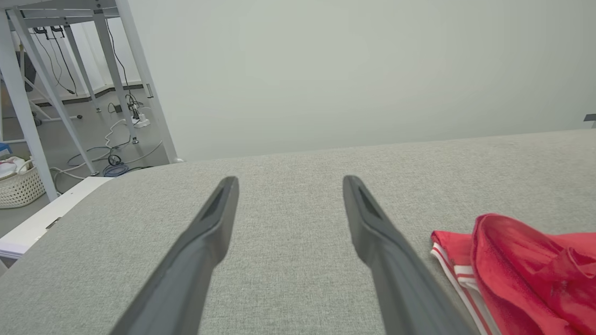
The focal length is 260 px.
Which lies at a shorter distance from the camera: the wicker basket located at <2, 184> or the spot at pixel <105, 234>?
Going with the spot at pixel <105, 234>.

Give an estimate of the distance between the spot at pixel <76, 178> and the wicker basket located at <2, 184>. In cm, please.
My estimate is 27.6 cm.

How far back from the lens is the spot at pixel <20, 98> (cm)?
Around 77.2 cm.

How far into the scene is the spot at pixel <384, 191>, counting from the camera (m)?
0.333 m from the camera.

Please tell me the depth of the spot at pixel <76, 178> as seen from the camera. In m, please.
That's 1.191 m.

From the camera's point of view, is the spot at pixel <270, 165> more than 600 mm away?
no

